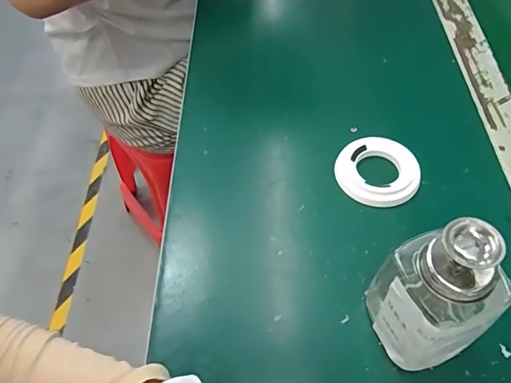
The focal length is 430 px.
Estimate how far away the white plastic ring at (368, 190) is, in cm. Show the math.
Edges: (333, 172), (421, 172)
True size ≈ 7.8 cm
Apparent size = 421 − 333 = 88 px
Distance = focal length × true size ÷ apparent size = 430 × 7.8 ÷ 88 = 38.1 cm
